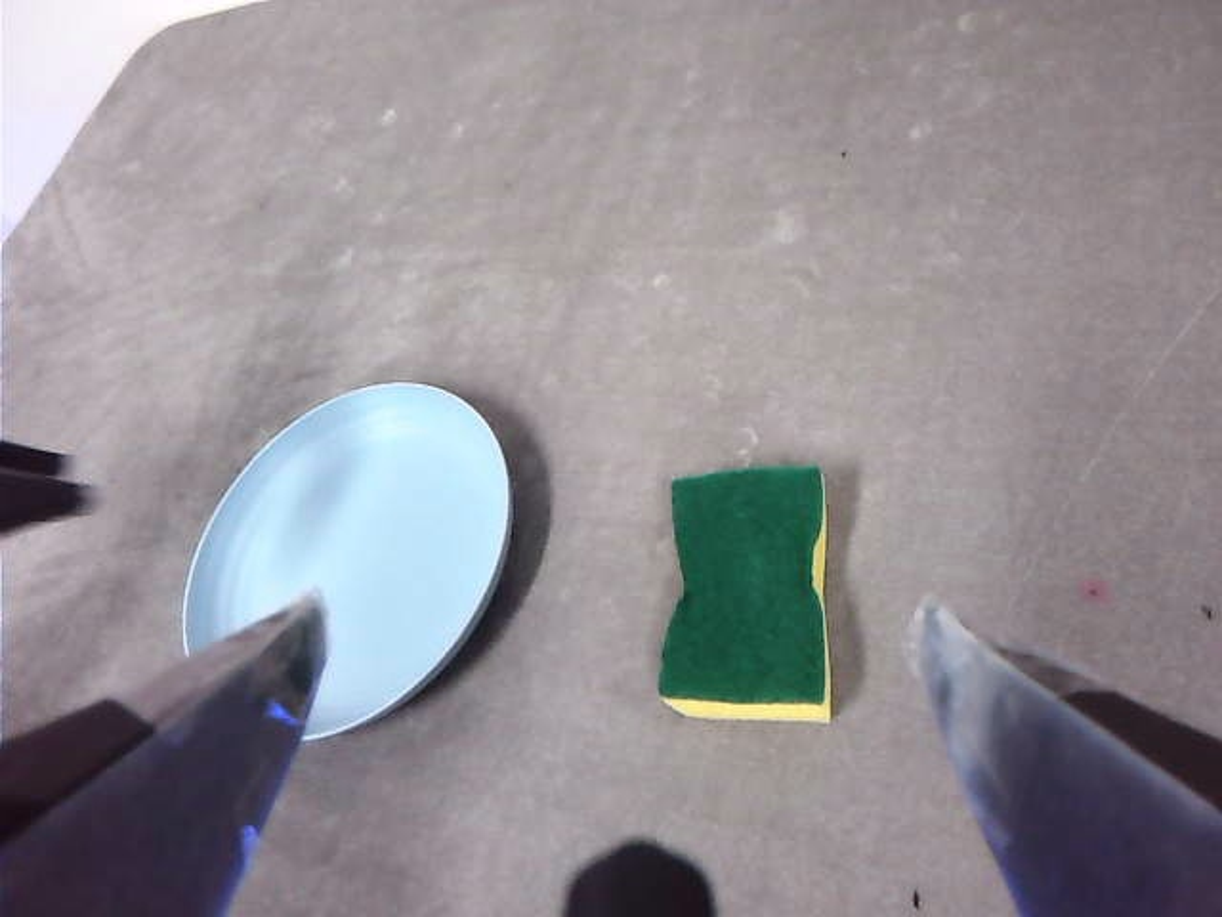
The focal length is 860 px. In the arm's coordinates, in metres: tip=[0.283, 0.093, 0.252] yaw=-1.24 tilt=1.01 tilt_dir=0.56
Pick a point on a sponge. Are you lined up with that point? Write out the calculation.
Sponge: at (749, 593)
Spot straight below the gripper: (834, 869)
Error right in the picture ≈ -0.016 m
Error up in the picture ≈ 0.095 m
Picture right, in the arm's axes = (cos(yaw), sin(yaw)) = (cos(-1.24), sin(-1.24)) = (0.325, -0.946)
Picture up, in the arm's axes = (-sin(yaw), cos(yaw)) = (0.946, 0.325)
Move = error right · picture right + error up · picture up = -0.016 · (0.325, -0.946) + 0.095 · (0.946, 0.325) = (0.085, 0.046) m
Target = tip + move = (0.283, 0.093) + (0.085, 0.046) = (0.368, 0.139) m
Distance to move = √(0.085² + 0.046²) = 0.097 m
Lined up (within 0.02 m)? 0.097 ≥ 0.02, so no
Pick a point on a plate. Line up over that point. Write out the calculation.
Plate: at (352, 554)
Spot straight below the gripper: (834, 869)
Error right in the picture ≈ -0.235 m
Error up in the picture ≈ 0.162 m
Picture right, in the arm's axes = (cos(yaw), sin(yaw)) = (cos(-1.24), sin(-1.24)) = (0.325, -0.946)
Picture up, in the arm's axes = (-sin(yaw), cos(yaw)) = (0.946, 0.325)
Move = error right · picture right + error up · picture up = -0.235 · (0.325, -0.946) + 0.162 · (0.946, 0.325) = (0.077, 0.275) m
Target = tip + move = (0.283, 0.093) + (0.077, 0.275) = (0.360, 0.368) m
Distance to move = √(0.077² + 0.275²) = 0.286 m
Lined up before moving (within 0.02 m)? 0.286 ≥ 0.02, so no
